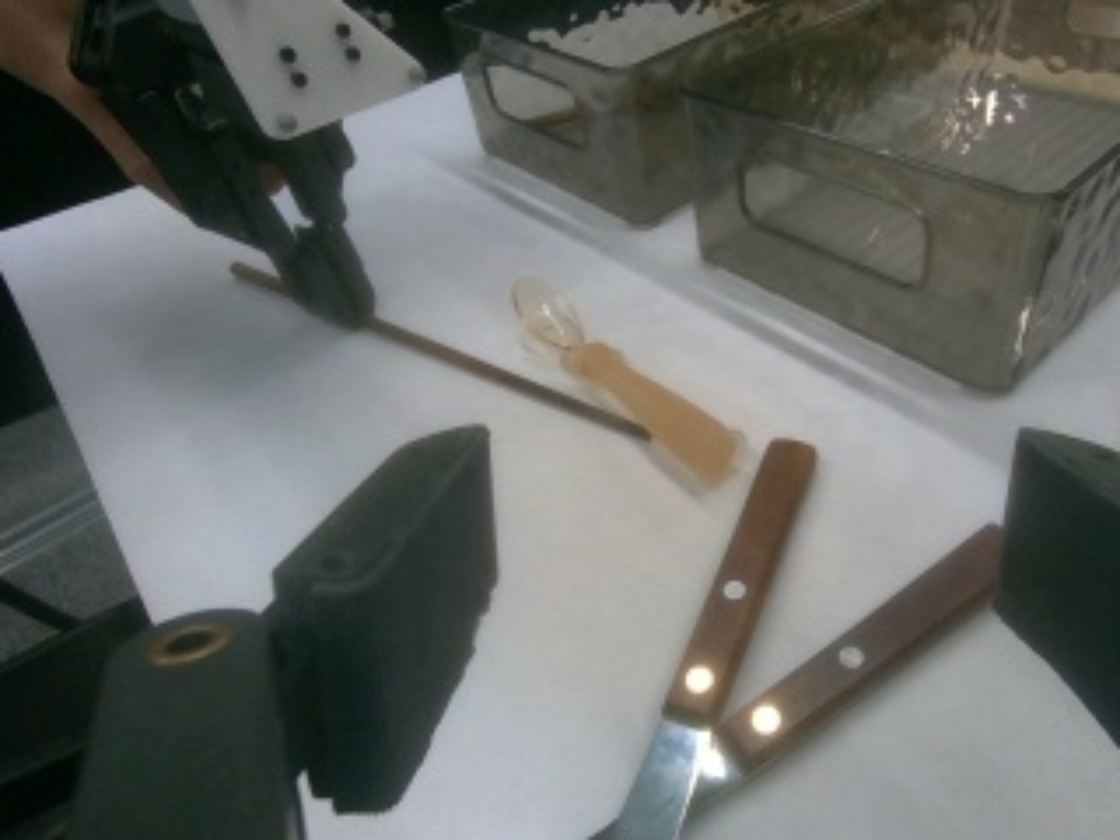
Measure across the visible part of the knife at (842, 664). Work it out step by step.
Actual span ≈ 1.3 cm
Endpoints: (829, 646), (862, 691)
Span in pixels = sqrt((862 - 829)^2 + (691 - 646)^2) = 56 px
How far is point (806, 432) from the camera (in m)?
0.26
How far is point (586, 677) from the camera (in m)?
0.20
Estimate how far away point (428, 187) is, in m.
0.42
